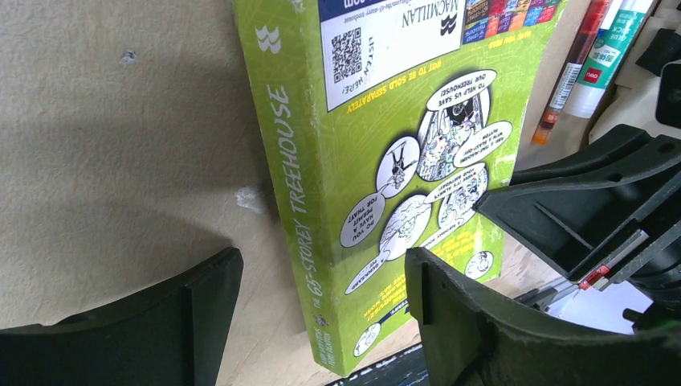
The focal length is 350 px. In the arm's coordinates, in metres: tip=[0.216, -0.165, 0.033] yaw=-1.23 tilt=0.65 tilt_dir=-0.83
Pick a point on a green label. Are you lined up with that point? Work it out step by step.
Green label: at (611, 44)
Spot straight below the gripper: (327, 254)
Offset right in the image ≈ 0.225 m
Offset up in the image ≈ 0.061 m
Image right, in the arm's axes = (cos(yaw), sin(yaw)) = (cos(-1.23), sin(-1.23)) = (0.334, -0.942)
Image up, in the arm's axes = (-sin(yaw), cos(yaw)) = (0.942, 0.334)
Move = offset right × image right + offset up × image up = 0.225 × (0.334, -0.942) + 0.061 × (0.942, 0.334) = (0.133, -0.192) m
New position = tip + move = (0.216, -0.165) + (0.133, -0.192) = (0.349, -0.357) m
Length of the move = √(0.133² + (-0.192)²) = 0.234 m
Lined up (within 0.02 m)? 0.234 ≥ 0.02, so no
